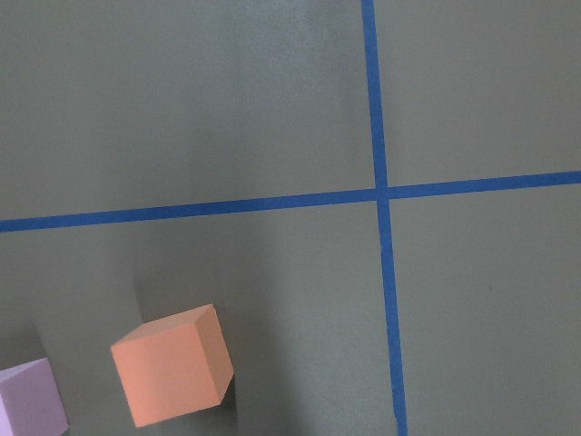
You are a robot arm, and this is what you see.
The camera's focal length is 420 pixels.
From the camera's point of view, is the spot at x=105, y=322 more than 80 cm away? No.
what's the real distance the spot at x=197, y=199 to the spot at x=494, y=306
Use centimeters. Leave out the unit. 25.9
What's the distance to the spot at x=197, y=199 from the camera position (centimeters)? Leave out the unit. 34.8
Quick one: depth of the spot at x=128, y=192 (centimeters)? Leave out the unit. 35.0
